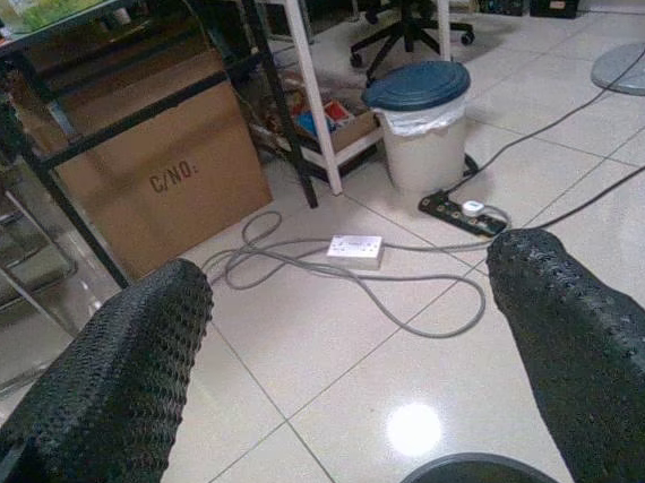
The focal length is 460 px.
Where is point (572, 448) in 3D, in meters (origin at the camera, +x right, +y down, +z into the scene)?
(0.042, 0.035, 0.079)

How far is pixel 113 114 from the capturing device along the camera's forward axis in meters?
1.100

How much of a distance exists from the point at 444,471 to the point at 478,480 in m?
0.052

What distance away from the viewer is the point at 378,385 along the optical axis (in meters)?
0.937

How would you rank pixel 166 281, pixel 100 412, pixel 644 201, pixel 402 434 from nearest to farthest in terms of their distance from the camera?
1. pixel 100 412
2. pixel 166 281
3. pixel 402 434
4. pixel 644 201

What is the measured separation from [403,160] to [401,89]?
18.5 centimetres

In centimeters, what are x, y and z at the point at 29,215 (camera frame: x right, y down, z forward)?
(-83.0, -7.4, 129.3)

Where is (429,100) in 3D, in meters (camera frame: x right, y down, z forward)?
(0.257, -0.340, 1.113)

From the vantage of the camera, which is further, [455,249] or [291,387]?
[455,249]

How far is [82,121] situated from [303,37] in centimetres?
56.5

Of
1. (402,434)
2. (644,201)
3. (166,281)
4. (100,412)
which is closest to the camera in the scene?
(100,412)

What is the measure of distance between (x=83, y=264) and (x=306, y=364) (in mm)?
873

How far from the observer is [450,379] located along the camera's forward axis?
91.0 cm

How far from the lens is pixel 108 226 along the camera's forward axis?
1218mm

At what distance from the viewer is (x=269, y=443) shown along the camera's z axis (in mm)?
899

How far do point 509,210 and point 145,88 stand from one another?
3.154 ft

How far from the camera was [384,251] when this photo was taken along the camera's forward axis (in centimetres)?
120.8

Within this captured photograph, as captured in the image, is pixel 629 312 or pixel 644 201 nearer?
pixel 629 312

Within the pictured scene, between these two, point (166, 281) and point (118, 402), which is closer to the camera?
point (118, 402)

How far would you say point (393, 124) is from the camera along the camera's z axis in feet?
3.865

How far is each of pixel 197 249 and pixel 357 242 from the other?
0.501 m

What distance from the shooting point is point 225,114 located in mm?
1258

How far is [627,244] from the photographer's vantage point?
104.5cm
